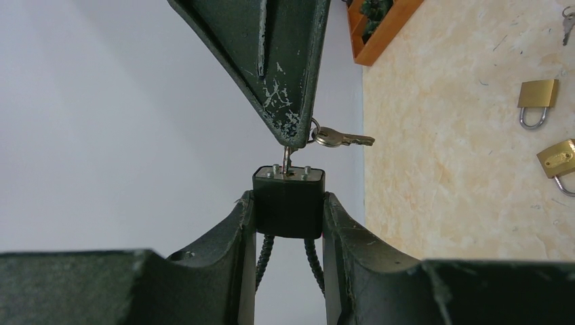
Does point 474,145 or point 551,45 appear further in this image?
point 474,145

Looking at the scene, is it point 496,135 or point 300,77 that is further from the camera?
point 496,135

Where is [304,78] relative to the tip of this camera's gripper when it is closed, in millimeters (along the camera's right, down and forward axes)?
(5, -54, -28)

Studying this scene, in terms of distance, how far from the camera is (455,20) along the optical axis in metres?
0.48

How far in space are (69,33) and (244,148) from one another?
1.457 feet

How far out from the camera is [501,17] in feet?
1.33

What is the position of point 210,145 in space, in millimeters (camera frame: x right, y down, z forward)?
(-187, -40, 670)

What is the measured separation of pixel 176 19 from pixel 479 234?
0.75 m

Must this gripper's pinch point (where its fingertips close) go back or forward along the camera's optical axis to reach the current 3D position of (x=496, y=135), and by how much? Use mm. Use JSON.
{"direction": "forward", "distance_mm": 248}

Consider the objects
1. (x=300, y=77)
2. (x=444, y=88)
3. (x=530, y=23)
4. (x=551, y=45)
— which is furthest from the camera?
(x=444, y=88)

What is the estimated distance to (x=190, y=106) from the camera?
66.9cm

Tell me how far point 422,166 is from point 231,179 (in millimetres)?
403

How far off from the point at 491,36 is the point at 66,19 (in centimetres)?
80.7

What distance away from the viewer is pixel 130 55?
25.52 inches

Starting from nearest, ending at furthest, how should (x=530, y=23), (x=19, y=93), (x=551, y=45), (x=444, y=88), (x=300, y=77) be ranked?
1. (x=300, y=77)
2. (x=551, y=45)
3. (x=530, y=23)
4. (x=444, y=88)
5. (x=19, y=93)

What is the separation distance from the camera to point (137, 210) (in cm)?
61.3

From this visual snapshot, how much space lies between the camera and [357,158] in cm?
76.3

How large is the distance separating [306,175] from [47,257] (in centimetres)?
10.8

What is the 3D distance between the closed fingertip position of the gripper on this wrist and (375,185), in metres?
0.56

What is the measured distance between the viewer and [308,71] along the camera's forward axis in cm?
11.9

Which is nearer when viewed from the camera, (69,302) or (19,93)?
(69,302)

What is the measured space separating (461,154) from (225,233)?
1.507 ft

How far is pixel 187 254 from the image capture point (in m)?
0.07

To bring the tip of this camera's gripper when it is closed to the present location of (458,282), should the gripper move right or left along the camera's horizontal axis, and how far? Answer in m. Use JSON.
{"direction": "right", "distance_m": 0.018}

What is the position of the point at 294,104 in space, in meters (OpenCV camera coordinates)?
(0.001, -0.025, 0.127)

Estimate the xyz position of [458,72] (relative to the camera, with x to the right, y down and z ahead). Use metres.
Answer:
(0.268, -0.145, 0.470)

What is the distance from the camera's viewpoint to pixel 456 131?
46.5cm
